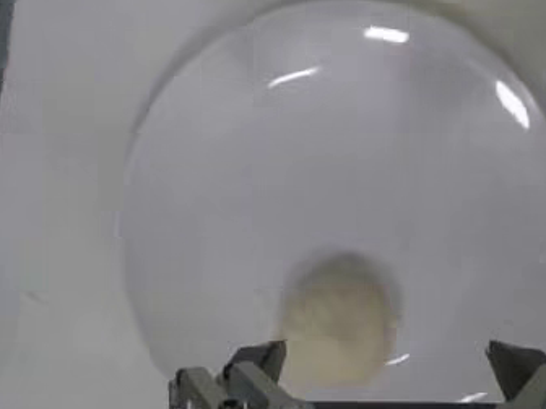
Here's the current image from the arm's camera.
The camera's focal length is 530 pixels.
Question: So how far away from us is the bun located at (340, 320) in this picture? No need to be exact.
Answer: 38 centimetres.

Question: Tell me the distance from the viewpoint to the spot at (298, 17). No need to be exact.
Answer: 36 centimetres.

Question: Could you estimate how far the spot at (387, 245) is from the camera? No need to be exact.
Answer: 38 centimetres.

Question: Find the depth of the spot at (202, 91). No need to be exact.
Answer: 37 centimetres.

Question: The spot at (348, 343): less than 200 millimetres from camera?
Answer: No.

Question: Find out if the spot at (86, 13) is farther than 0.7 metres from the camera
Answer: No.

